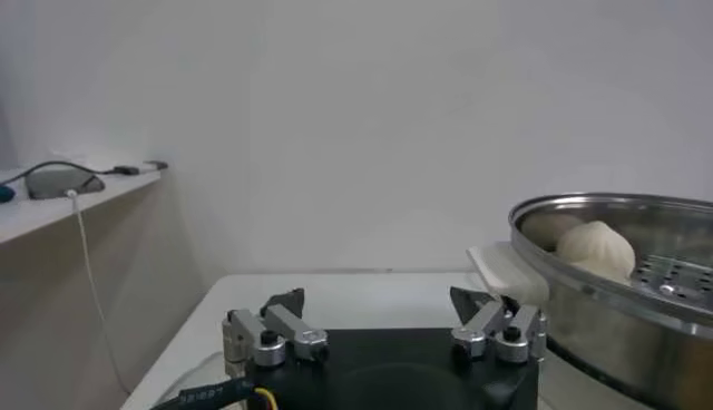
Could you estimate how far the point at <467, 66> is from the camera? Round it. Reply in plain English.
It's roughly 62 cm from the lens.
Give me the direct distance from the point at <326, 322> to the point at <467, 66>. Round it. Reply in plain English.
About 48 cm, straight-line.
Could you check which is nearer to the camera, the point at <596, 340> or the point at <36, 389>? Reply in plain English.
The point at <596, 340> is nearer the lens.
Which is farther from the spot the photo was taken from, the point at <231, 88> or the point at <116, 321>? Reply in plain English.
the point at <116, 321>
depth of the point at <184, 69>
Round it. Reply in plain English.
Depth: 63 cm.
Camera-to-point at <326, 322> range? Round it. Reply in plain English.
Approximately 57 cm.
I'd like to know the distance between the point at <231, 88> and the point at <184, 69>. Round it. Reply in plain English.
My estimate is 9 cm.
